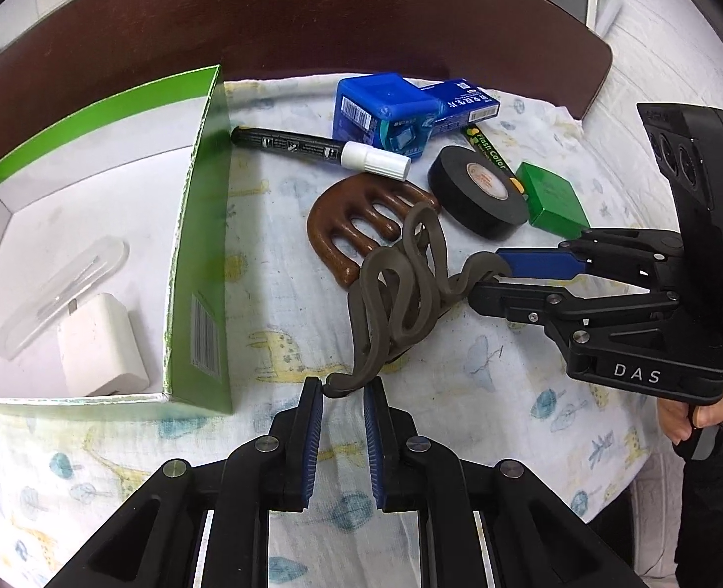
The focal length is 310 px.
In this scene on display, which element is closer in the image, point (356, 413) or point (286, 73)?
point (356, 413)

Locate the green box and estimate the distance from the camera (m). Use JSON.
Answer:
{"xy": [200, 265], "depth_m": 0.108}

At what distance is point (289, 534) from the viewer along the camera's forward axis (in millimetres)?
103

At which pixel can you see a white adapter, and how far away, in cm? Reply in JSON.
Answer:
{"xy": [101, 345], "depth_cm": 10.0}

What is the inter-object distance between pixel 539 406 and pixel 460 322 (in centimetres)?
7.1

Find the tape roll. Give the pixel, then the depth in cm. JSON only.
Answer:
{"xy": [473, 201], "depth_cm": 16.7}

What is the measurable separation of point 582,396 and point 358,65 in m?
0.32

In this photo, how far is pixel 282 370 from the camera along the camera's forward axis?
0.449ft

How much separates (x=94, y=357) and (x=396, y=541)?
0.16 metres

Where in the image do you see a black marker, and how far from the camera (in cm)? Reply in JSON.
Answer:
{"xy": [299, 144], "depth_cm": 18.1}

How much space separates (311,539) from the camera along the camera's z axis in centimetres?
10.3

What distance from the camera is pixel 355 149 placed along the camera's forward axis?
0.17 metres

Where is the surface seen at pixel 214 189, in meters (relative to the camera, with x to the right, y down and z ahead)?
(-0.076, -0.056, 0.141)

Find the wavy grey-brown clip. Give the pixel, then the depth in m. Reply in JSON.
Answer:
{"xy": [399, 295], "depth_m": 0.127}

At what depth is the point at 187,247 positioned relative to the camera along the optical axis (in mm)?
93

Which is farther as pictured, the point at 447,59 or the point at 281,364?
the point at 447,59

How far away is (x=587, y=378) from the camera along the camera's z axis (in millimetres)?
85

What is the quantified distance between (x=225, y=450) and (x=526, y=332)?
0.18 metres

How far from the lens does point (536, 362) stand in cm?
16.0

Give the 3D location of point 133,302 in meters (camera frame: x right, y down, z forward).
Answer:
(-0.128, 0.004, 0.138)

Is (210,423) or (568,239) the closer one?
(210,423)

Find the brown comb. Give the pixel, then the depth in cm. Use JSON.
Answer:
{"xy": [344, 216], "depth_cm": 16.8}

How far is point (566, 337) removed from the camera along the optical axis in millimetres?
100
